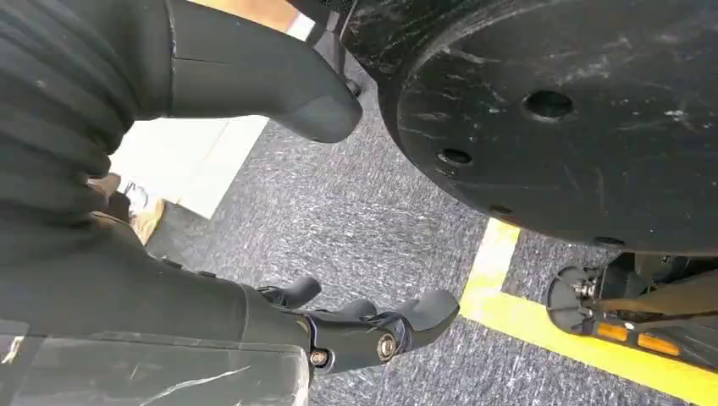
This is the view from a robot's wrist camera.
Say how far the spot at (x=537, y=390) is from the spot at (x=477, y=236).
A. 0.259 m B. 0.564 m
-> A. 0.259 m
In three-dimensional space, how far apart are the spot at (x=516, y=292) and the spot at (x=584, y=323)?
A. 0.184 m B. 0.111 m
-> B. 0.111 m
How far is the spot at (x=516, y=292) from where the picture was taken?
A. 0.352 m B. 0.589 m
-> B. 0.589 m
The spot at (x=587, y=364) vs the spot at (x=472, y=299), which is nearer the lens?
A. the spot at (x=587, y=364) B. the spot at (x=472, y=299)
-> A. the spot at (x=587, y=364)
Identify whichever of the spot at (x=477, y=236) and the spot at (x=549, y=320) lies farther from the camera.
A. the spot at (x=477, y=236) B. the spot at (x=549, y=320)
-> A. the spot at (x=477, y=236)
i need the depth for the spot at (x=584, y=323)
A. 0.291 m B. 0.493 m
-> B. 0.493 m
